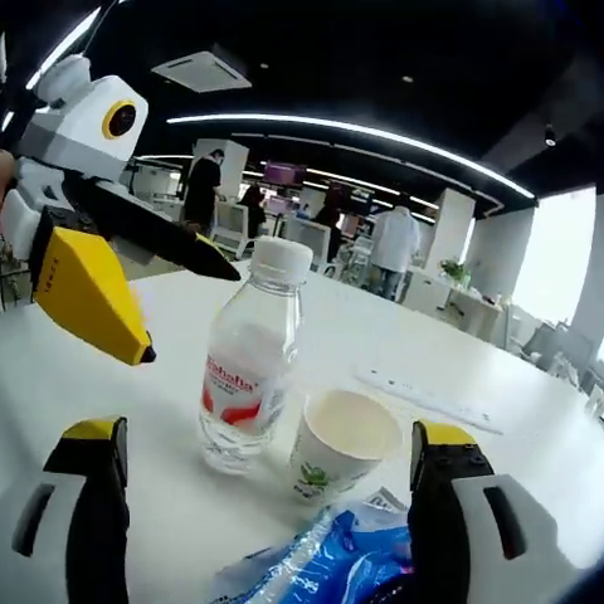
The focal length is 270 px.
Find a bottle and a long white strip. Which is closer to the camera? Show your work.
Bottle: pixel (256, 330), depth ≈ 13.8 cm
Long white strip: pixel (347, 126), depth ≈ 312.1 cm
Comparison: 13.8 < 312.1
Closer to the camera: bottle
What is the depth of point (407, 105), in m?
2.087
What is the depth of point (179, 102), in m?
3.417
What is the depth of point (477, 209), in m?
3.996
